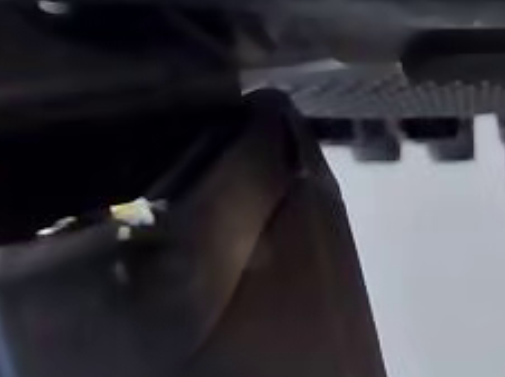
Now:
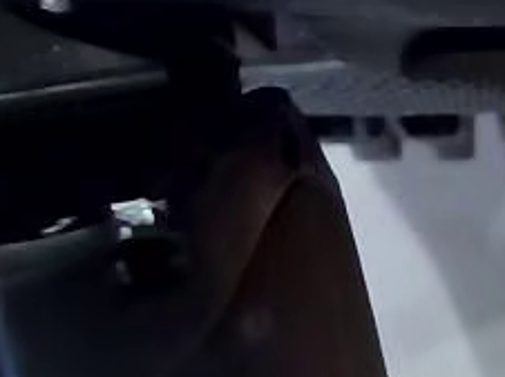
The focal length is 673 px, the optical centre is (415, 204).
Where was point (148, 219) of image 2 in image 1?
on the gripper
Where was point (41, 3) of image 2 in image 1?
on the gripper
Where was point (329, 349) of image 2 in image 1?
on the gripper
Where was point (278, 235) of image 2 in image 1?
on the gripper
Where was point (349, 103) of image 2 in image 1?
on the gripper
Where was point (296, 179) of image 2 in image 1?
on the gripper
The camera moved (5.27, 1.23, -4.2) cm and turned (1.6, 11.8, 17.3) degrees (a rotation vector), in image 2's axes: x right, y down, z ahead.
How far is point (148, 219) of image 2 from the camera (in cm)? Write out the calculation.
Match in image 1: it moves with the camera, so can't triangulate
Depth: about 5.6 cm
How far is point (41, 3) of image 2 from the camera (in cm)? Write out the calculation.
Match in image 1: it moves with the camera, so can't triangulate
Depth: about 6.5 cm
